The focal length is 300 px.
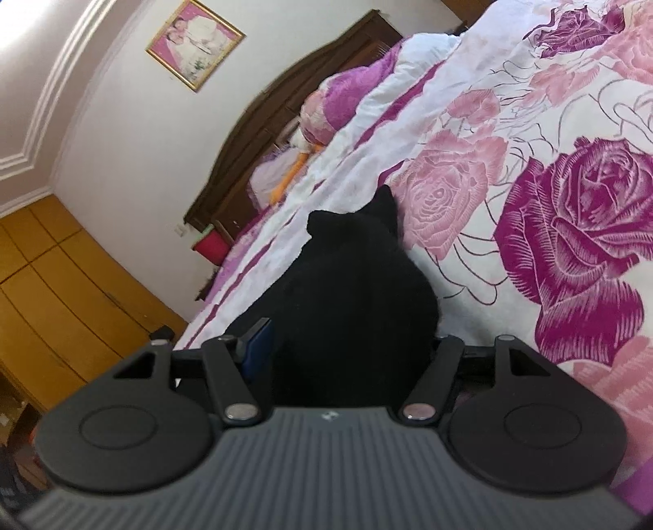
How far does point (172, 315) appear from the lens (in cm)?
258.9

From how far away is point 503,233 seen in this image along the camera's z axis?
0.112 metres

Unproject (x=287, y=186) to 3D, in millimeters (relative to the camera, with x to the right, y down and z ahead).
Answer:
(-217, -323, 1475)

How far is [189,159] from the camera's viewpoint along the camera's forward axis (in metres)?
2.096

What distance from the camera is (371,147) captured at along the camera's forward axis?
38.6 centimetres

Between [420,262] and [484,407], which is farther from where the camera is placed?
[420,262]

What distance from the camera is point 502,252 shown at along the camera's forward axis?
0.106 m

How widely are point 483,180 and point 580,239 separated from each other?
0.255ft

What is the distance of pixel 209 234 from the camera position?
83.88 inches

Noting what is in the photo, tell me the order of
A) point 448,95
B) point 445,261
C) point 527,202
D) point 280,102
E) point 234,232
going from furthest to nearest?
1. point 234,232
2. point 280,102
3. point 448,95
4. point 445,261
5. point 527,202

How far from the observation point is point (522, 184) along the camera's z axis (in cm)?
11.7

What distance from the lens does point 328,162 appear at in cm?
67.8

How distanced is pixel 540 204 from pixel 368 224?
0.101 meters

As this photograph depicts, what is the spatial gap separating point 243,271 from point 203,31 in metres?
2.093

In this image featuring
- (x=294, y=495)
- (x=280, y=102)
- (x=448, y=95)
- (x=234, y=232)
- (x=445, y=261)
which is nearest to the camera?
(x=294, y=495)

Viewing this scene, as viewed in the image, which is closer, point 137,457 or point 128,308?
point 137,457

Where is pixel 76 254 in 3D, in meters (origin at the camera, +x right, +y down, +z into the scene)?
(-2.341, 0.028, 2.057)

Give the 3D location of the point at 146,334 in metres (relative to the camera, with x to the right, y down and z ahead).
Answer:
(-1.595, 0.716, 2.202)

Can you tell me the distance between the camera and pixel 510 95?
0.193m

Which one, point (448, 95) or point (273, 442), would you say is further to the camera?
point (448, 95)

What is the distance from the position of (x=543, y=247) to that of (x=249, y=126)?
2.177 m

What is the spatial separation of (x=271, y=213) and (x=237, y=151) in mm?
810

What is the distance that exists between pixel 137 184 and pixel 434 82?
2568mm
